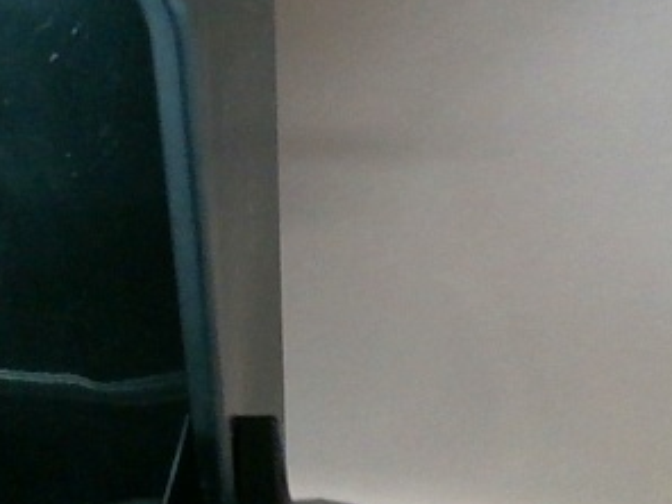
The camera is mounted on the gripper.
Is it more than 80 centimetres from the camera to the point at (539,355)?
No.

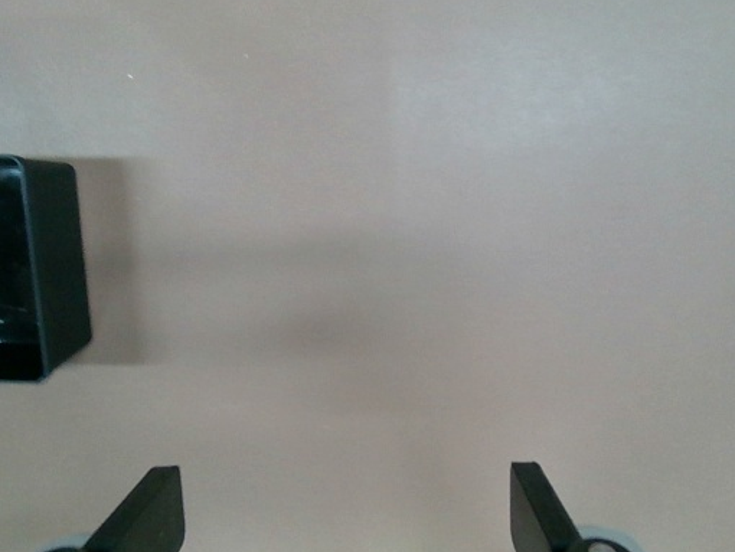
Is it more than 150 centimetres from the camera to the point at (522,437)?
No.

